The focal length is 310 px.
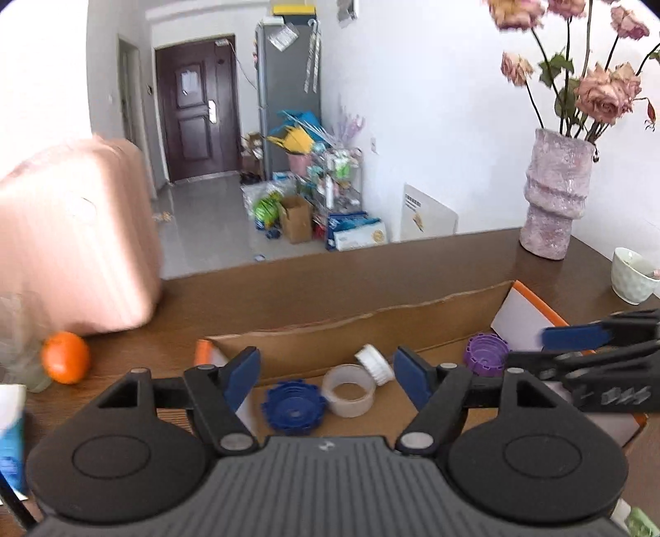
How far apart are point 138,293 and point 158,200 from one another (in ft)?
12.42

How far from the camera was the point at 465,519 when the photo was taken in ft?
0.11

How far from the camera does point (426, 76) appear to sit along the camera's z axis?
105.4cm

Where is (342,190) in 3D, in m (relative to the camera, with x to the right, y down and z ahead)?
(0.097, -0.557, 1.963)

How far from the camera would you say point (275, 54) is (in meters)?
2.19

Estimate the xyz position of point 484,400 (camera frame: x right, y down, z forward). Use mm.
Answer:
(51, 40, 85)

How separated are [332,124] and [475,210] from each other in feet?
5.78

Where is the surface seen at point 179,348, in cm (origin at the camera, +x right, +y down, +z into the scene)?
(-17.2, 8.3, 32.1)

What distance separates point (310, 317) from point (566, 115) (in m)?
0.51

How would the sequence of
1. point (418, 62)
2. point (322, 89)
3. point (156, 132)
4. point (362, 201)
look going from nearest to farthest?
point (418, 62) < point (362, 201) < point (322, 89) < point (156, 132)

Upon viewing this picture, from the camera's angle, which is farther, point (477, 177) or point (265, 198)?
point (265, 198)

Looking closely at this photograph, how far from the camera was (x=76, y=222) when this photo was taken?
0.24 m

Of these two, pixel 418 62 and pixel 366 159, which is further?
pixel 366 159

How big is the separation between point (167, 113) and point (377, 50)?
3494 mm

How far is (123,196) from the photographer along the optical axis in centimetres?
27.1

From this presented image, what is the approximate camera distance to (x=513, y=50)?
0.60m

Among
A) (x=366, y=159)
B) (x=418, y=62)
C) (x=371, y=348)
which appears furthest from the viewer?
(x=366, y=159)

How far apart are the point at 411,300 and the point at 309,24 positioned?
2875 mm

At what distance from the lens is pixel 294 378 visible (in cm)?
28.3

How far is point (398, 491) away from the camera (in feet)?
0.14

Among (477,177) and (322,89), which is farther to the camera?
(322,89)

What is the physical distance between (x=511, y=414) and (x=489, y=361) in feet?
0.79

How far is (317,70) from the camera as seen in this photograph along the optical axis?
2354 mm
